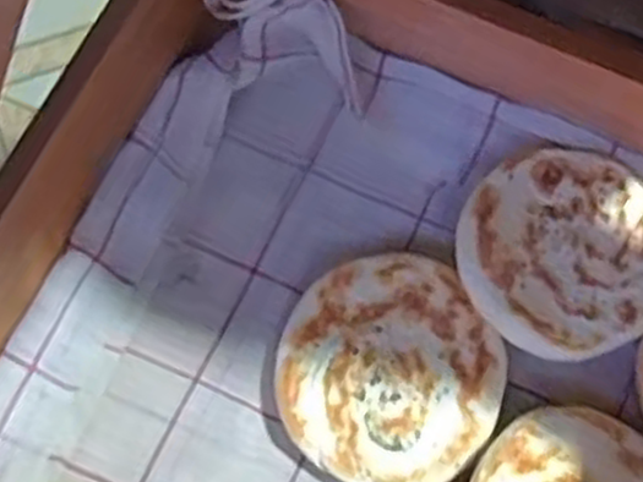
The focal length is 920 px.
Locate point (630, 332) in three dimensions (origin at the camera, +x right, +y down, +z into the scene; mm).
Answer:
(167, 49, 486)

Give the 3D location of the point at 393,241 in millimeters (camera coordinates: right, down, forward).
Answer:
(44, 0, 544)

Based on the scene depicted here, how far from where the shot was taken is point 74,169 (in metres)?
0.512

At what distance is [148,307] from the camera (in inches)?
21.33

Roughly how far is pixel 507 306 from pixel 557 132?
0.390 ft

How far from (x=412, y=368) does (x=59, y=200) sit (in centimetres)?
21.1

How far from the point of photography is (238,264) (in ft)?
1.792

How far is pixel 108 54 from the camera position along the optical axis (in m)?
0.495

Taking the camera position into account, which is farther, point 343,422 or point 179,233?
point 179,233

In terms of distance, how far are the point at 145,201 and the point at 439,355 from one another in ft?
0.632

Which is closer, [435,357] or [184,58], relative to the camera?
[435,357]

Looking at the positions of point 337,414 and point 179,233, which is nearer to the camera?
point 337,414

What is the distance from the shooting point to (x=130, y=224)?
0.543 meters

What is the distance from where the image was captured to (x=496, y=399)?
0.490 meters

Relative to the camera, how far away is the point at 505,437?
475 mm

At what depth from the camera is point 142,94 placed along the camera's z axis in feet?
1.807

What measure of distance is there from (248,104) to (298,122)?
0.032 metres

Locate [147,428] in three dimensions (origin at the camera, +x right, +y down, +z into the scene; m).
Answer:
(-0.095, 0.104, 0.525)

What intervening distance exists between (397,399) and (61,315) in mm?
193

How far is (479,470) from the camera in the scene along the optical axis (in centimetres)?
46.6
